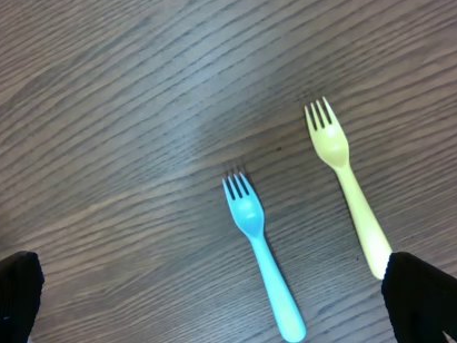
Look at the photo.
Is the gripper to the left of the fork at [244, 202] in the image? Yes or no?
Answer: yes
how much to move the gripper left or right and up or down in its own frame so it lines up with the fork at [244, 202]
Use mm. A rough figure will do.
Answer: The sideways and vertical offset from the gripper's axis to the fork at [244, 202] is 29 mm to the right and 96 mm down.
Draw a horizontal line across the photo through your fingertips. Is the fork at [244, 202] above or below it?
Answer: In the photo, the fork at [244, 202] is above the fingertips.
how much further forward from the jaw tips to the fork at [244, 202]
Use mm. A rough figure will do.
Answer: Depth-wise, along the approach, the fork at [244, 202] lies in front of the fingers by 176 mm.
